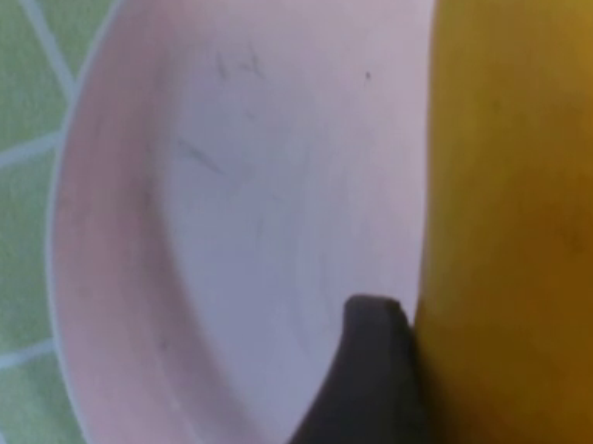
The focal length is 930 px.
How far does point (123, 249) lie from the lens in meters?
0.182

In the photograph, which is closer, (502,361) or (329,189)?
(502,361)

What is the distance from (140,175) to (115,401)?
1.74 inches

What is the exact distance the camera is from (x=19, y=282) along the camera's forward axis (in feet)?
0.641

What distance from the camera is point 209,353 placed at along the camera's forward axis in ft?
0.633

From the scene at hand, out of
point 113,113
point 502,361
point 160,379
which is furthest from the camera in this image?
point 160,379

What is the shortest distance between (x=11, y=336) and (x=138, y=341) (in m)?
0.030

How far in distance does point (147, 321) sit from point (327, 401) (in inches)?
4.16

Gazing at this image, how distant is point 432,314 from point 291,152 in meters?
0.079

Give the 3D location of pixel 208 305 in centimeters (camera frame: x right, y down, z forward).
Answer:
(-1.8, 1.7, 19.0)

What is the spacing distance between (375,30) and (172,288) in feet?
0.215

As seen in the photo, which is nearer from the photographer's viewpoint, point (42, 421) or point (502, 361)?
point (502, 361)

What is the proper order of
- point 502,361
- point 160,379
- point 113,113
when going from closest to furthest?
point 502,361 → point 113,113 → point 160,379

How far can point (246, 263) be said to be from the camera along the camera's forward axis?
186mm

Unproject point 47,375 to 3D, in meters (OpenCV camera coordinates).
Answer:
(-0.053, 0.032, 0.201)

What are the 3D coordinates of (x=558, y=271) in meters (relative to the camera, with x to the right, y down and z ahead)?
(0.025, 0.005, 0.089)

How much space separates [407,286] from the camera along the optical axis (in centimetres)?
18.3

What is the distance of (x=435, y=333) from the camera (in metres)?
0.102

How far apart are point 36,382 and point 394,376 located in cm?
12.9

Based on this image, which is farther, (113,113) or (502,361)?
(113,113)

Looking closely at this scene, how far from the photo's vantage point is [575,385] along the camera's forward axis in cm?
8.8

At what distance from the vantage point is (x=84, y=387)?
0.179 m

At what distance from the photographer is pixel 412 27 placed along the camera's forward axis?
0.167 m
